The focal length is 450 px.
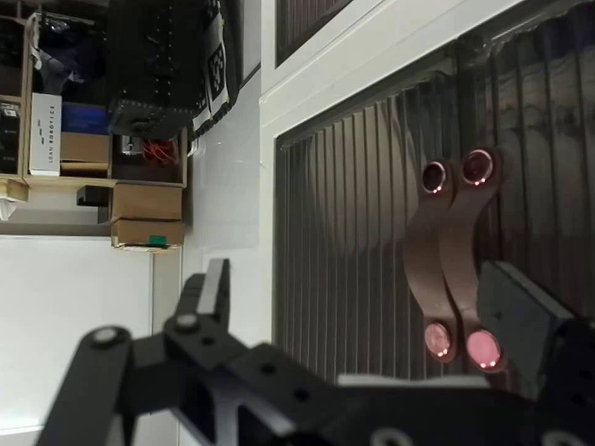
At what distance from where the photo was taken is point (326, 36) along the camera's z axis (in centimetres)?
29.6

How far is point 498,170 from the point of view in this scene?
0.649 feet

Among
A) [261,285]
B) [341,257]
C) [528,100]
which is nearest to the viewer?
[528,100]

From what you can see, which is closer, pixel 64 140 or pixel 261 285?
pixel 261 285

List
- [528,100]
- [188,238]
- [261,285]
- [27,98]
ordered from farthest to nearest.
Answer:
[188,238], [27,98], [261,285], [528,100]

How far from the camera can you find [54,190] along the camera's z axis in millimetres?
2143

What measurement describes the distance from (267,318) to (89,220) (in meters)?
2.168

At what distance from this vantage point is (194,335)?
0.359ft

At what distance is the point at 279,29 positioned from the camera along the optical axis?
371 mm

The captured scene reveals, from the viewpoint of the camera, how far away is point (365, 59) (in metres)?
0.261

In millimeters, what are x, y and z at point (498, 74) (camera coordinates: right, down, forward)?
(85, -63, 201)

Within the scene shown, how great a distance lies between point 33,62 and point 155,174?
29.06 inches

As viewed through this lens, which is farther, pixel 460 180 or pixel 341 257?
pixel 341 257

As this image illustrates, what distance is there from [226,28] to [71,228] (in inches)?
49.89

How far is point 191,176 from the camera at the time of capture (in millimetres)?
2269

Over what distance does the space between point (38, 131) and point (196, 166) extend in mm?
703

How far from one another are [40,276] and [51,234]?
0.713 feet

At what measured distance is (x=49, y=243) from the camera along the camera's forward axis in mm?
2202

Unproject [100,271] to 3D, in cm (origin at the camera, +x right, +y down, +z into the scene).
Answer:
(-103.3, 25.2, 231.7)

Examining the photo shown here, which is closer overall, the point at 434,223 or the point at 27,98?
the point at 434,223

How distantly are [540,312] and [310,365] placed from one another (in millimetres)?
211

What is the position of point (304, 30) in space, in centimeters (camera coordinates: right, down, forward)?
(0.4, -14.2, 33.5)

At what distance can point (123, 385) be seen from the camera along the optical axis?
9.3 centimetres
